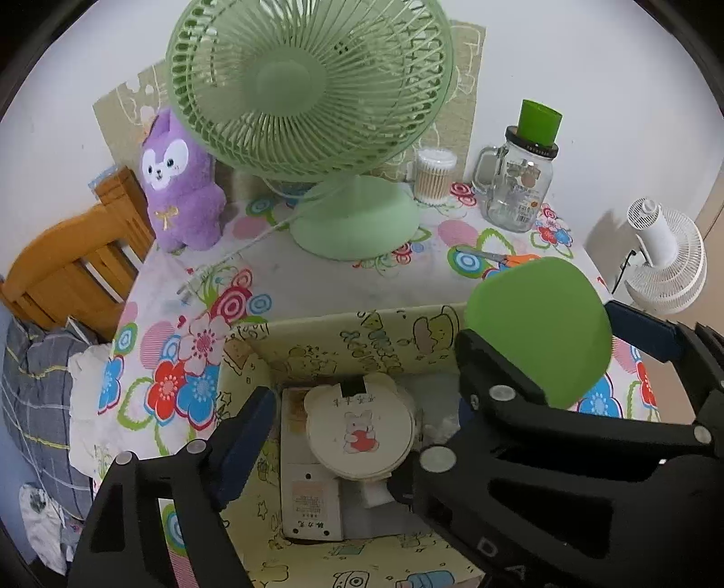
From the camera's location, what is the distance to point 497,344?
4.10 inches

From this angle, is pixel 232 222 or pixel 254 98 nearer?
pixel 254 98

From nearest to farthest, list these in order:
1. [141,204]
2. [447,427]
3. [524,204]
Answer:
1. [447,427]
2. [524,204]
3. [141,204]

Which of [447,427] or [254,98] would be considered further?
[447,427]

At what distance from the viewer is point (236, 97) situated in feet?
0.41

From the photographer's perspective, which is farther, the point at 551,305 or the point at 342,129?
the point at 342,129

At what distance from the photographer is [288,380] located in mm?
209

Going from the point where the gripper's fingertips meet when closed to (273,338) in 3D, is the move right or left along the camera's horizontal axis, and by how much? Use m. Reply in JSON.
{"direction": "left", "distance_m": 0.056}

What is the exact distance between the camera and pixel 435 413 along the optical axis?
213 millimetres

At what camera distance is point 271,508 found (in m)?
0.14

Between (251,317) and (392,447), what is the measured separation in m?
0.20

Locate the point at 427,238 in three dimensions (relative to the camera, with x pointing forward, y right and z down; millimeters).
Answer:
(335, 78, -98)

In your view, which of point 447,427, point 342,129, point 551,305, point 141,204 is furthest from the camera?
point 141,204

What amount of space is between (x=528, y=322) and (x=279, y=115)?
0.619 feet

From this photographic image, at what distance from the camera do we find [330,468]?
0.514ft

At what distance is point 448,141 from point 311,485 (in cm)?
47.4

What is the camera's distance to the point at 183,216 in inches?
11.57

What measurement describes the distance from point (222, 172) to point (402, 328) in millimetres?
392

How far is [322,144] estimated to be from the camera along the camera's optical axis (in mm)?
168

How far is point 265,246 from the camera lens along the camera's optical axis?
0.34 meters

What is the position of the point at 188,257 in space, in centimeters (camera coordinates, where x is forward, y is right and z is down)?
(34.1, -25.9, -8.6)

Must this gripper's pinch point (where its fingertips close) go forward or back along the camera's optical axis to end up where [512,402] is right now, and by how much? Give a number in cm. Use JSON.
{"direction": "back", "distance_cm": 6.9}

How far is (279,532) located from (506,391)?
179 mm

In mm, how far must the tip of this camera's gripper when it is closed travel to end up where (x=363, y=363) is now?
63

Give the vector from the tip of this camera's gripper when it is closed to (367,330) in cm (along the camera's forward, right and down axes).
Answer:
(3.4, 0.1, -2.6)

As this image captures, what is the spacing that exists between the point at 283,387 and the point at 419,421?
110mm

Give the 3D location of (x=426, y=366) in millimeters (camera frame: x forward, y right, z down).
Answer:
(208, 47, 38)
